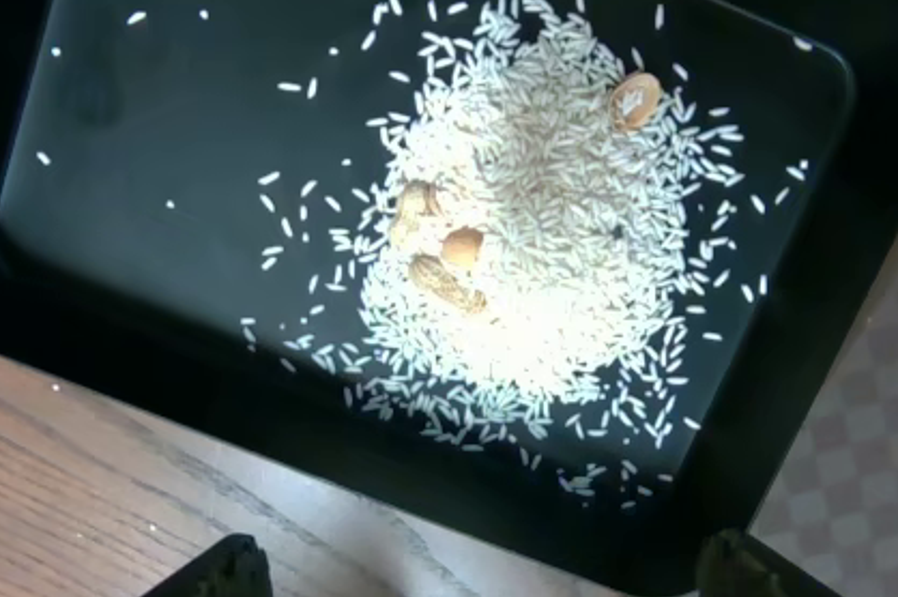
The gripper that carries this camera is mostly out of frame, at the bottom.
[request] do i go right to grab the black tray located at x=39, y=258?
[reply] nope
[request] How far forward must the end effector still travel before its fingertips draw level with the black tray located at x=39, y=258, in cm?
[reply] 14.7 centimeters
